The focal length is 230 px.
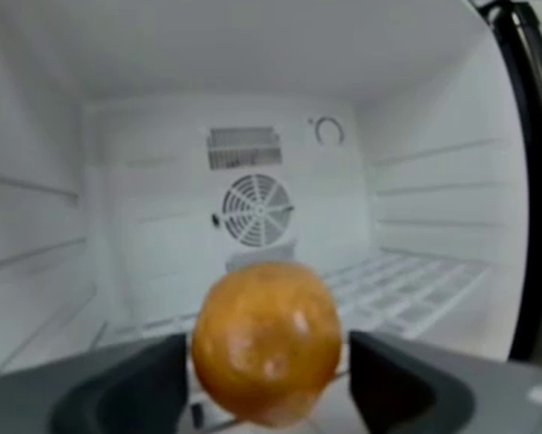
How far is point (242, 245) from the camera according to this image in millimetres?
247

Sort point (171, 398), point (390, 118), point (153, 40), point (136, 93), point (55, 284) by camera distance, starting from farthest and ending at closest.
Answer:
point (390, 118) > point (136, 93) > point (153, 40) > point (55, 284) > point (171, 398)

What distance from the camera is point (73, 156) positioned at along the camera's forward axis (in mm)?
159

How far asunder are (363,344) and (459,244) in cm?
21.6

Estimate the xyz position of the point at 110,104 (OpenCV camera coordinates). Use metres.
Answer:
(-0.158, -0.112, 0.186)

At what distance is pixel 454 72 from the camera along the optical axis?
0.174 metres

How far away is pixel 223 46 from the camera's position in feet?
0.520

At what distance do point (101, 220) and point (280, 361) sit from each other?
0.690 ft

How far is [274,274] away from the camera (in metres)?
0.087

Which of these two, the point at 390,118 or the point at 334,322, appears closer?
the point at 334,322

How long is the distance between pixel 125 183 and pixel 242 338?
20.1 cm

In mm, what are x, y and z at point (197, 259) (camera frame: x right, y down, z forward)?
(-77, 45, 231)

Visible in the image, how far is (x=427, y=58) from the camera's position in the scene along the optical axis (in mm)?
181

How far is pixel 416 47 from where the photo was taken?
170 millimetres

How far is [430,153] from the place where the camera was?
22.3 cm

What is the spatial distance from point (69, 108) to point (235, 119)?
165mm

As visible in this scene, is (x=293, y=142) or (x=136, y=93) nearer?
(x=136, y=93)

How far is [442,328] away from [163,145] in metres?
0.369

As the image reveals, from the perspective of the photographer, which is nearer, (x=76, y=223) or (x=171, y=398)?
(x=171, y=398)

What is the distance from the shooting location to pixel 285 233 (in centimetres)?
26.9

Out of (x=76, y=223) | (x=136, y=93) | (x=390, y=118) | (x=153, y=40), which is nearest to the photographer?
(x=153, y=40)

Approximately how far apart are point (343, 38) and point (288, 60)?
0.053 m

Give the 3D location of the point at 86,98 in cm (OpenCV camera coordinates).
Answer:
(-17.0, -11.1, 16.4)
